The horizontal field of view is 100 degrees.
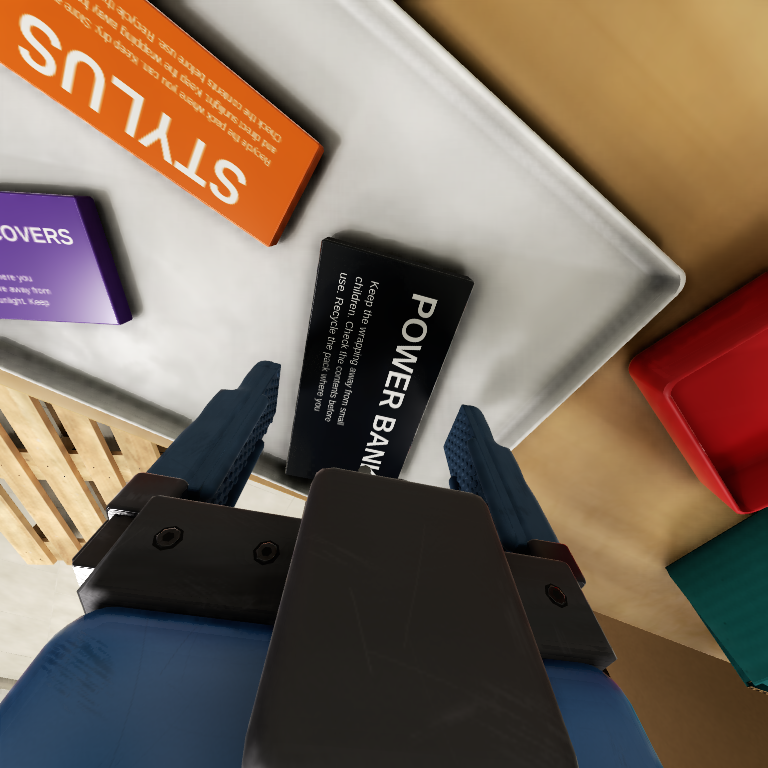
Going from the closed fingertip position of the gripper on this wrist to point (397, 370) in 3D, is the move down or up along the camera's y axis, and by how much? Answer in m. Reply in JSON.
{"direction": "up", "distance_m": 0.019}

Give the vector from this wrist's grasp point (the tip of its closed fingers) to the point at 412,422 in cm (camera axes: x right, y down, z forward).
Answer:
(2.4, 1.0, 2.3)

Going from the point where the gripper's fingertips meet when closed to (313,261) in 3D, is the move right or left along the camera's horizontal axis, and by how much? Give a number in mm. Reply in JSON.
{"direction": "left", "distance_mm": 26}

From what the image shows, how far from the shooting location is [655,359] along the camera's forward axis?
0.167 m

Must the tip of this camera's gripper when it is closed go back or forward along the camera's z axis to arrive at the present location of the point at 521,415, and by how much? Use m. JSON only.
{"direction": "forward", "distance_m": 0.036}

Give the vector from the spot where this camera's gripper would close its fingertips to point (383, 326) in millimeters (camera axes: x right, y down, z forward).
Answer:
(8, -39, -4)

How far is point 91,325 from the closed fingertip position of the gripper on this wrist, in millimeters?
152

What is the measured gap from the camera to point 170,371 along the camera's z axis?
0.181m

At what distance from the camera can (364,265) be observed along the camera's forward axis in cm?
14.0

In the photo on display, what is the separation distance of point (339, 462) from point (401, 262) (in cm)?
12.0

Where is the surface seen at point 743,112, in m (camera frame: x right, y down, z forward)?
(0.144, -0.109, 0.128)

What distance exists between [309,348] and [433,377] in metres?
0.065

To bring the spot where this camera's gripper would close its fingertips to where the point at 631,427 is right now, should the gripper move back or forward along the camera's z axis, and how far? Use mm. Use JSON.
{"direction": "forward", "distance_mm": 46}

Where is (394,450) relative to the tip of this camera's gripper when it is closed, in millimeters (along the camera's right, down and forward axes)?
(14, 28, 33)

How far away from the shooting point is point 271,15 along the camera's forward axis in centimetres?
11.3

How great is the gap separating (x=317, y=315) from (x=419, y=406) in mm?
72

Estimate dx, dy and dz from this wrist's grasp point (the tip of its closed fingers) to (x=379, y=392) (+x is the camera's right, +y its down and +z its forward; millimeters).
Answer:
(5, -7, 14)

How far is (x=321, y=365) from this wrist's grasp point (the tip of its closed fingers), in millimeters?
33

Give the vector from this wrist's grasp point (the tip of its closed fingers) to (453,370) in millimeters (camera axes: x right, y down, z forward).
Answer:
(47, -19, 23)

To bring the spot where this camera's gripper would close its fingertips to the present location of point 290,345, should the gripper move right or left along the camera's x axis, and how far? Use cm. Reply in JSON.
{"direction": "left", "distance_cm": 4.3}
